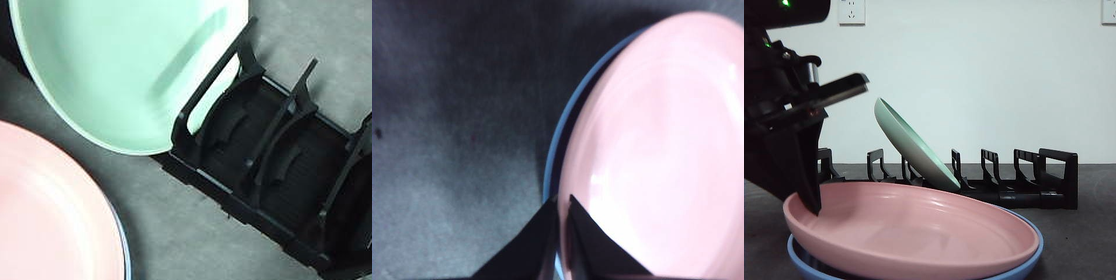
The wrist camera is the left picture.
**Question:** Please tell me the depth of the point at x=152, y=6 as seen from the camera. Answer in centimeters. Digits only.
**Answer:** 39.7

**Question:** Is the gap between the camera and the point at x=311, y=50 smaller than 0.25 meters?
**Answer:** nope

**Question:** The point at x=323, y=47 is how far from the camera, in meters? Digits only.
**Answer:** 0.483

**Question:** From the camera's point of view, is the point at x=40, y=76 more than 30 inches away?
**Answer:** nope

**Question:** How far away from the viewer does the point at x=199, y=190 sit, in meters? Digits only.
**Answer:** 0.408

